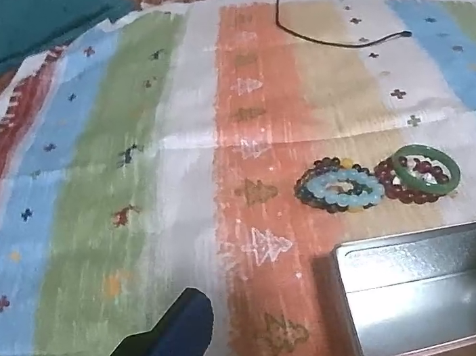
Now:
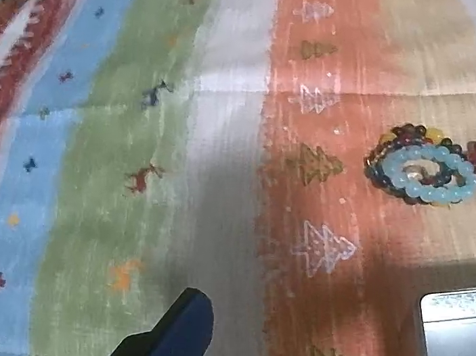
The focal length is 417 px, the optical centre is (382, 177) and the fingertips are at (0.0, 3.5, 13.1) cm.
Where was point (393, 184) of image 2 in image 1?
[316, 197]
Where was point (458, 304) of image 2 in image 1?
[369, 261]
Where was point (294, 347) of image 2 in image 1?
[251, 315]
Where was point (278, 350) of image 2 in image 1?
[239, 318]
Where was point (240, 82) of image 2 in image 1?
[195, 141]
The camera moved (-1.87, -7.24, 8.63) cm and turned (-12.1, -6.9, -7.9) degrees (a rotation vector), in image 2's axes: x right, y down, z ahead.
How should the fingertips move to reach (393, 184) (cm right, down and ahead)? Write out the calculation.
Match in image 1: (316, 197)
Lens distortion: small
With the camera's turn undone = (316, 197) rotated by (12.1, 6.9, 7.9) degrees = (370, 103)
Disparity in y = 103 - 184 = -81 px
Pixels from centre = 103 - 177 = -74 px
Depth = (focal length * move down - pixels from centre * move ahead) / disparity = (417 * (-7.24) - (-74) * 8.63) / (-81) = (-3019.08 - (-638.62)) / (-81) = -2380.46 / (-81) = 29.4 cm
Right of the camera = (x - centre x) * depth / focal length = (393 - 382) * 29.4 / 417 = 0.8 cm
Down from the camera = (y - centre y) * depth / focal length = (184 - 177) * 29.4 / 417 = 0.5 cm
Offset = (right, down, depth) - fingertips = (0.8, 0.5, 29.4) - (0.0, 3.5, 13.1) = (0.8, -3.0, 16.3) cm
Between the fingers? no
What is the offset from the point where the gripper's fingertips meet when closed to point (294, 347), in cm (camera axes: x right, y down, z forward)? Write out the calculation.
Match in image 1: (251, 315)
Lens distortion: noticeable, but triangulation still works here
With the camera's turn undone = (251, 315) rotated by (12.1, 6.9, 7.9) degrees = (298, 206)
Disparity in y = 206 - 347 = -141 px
Pixels from centre = 206 - 177 = 29 px
Depth = (focal length * move down - pixels from centre * move ahead) / disparity = (417 * (-7.24) - 29 * 8.63) / (-141) = (-3019.08 - 250.27) / (-141) = -3269.35 / (-141) = 23.2 cm
Right of the camera: about -5.2 cm
Down from the camera: about 10.2 cm
Offset = (right, down, depth) - fingertips = (-5.2, 10.2, 23.2) - (0.0, 3.5, 13.1) = (-5.2, 6.7, 10.1) cm
Between the fingers? no
